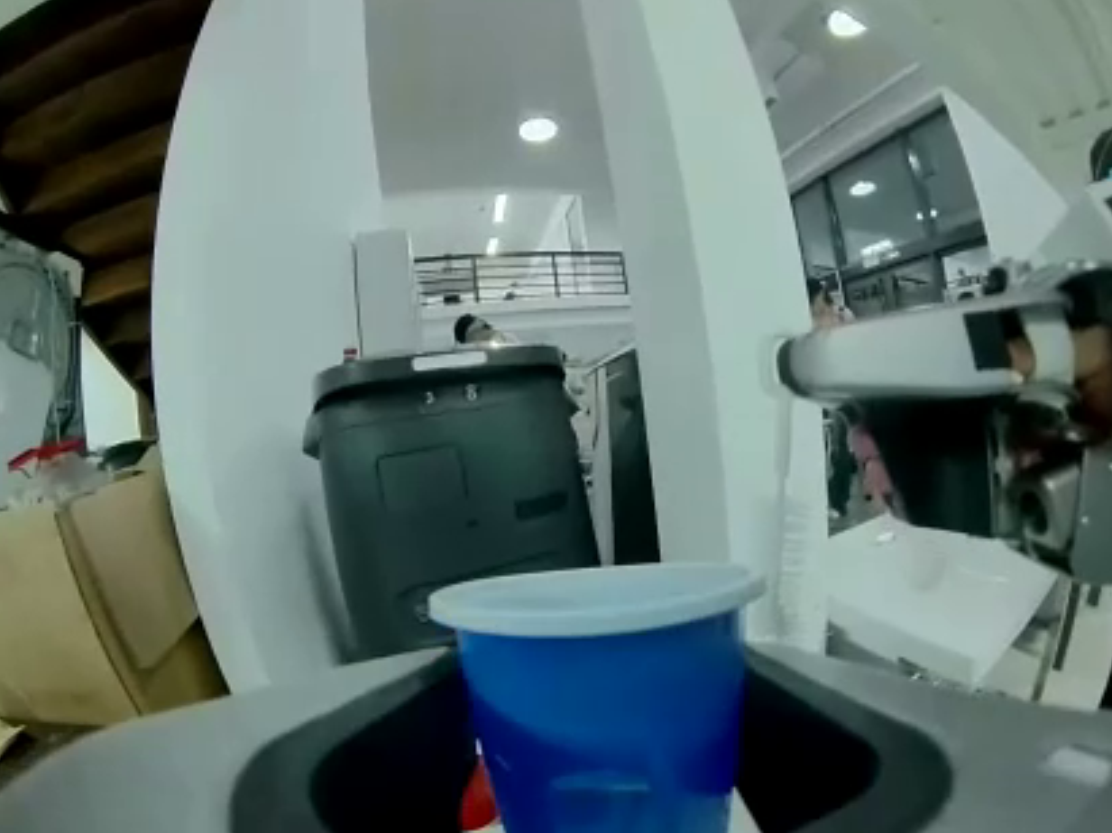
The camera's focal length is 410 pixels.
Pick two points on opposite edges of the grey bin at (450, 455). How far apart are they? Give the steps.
Actual span ~ 49.0 cm
Edge pixels: (327, 516), (577, 470)
Apparent span = sqrt((577 - 327)**2 + (516 - 470)**2) = 254 px
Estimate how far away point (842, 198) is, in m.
4.308
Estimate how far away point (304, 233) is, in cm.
91.2
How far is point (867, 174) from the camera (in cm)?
387.7
